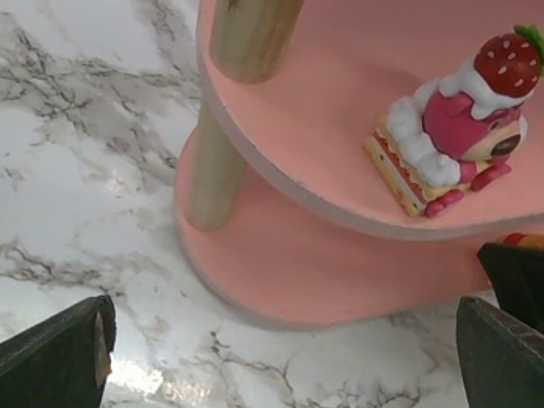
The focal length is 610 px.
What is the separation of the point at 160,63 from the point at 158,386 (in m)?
0.239

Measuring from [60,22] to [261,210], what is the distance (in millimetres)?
213

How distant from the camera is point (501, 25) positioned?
0.291 meters

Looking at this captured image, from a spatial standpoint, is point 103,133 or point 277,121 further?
point 103,133

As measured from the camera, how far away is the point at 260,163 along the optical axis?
242mm

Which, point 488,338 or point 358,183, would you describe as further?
point 358,183

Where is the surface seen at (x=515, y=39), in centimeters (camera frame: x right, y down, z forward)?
(7.7, -5.2, 19.1)

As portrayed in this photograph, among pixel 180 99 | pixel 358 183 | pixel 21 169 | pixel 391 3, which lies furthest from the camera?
pixel 180 99

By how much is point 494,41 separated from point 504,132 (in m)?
0.031

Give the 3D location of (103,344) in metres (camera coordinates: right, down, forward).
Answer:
(-0.040, 0.034, 0.147)

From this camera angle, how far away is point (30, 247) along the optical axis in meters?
0.401

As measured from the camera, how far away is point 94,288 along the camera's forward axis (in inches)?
15.67

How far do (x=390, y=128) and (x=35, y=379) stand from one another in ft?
0.505

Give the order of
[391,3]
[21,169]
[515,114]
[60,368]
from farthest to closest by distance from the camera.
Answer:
[21,169]
[391,3]
[515,114]
[60,368]

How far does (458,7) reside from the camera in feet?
0.952

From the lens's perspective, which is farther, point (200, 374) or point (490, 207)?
point (200, 374)

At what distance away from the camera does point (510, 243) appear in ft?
1.331

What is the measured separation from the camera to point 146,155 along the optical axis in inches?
17.38

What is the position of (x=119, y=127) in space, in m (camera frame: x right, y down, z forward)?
(-0.108, -0.054, 0.446)

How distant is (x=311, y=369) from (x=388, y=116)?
0.230 metres

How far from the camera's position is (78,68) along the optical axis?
458 millimetres

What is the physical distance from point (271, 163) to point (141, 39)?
0.282 metres

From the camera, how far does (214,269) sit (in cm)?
39.0
